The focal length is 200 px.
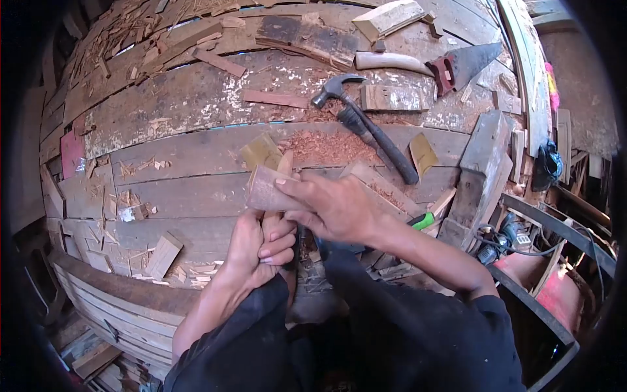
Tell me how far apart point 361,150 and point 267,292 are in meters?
0.355

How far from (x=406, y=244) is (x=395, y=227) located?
32 millimetres

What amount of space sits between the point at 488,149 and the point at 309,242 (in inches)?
22.21

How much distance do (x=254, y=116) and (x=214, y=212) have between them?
250 millimetres

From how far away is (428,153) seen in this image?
0.468 metres

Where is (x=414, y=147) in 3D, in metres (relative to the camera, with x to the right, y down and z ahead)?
(0.245, -0.120, 0.460)

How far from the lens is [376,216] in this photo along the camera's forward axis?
291 mm

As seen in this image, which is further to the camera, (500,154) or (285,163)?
(500,154)

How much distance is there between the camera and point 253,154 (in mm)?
423

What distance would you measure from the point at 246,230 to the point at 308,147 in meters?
0.261

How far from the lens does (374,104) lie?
38.7 centimetres

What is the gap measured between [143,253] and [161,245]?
0.144m

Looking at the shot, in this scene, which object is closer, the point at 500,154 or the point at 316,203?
the point at 316,203

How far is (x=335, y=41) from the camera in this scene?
34.2cm

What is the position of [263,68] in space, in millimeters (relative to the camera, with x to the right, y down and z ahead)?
(-121, -277, 370)

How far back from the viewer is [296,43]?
1.093 ft

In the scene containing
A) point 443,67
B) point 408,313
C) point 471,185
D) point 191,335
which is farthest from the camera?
point 471,185

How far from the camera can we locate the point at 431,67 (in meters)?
0.384

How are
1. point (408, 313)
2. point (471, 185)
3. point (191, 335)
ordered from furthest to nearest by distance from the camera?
point (471, 185) → point (191, 335) → point (408, 313)

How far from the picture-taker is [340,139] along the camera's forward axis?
0.437 m

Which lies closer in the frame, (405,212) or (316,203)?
(316,203)

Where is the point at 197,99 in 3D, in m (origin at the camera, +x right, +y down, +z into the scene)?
(-0.282, -0.221, 0.367)

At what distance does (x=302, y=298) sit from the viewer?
1.734 ft
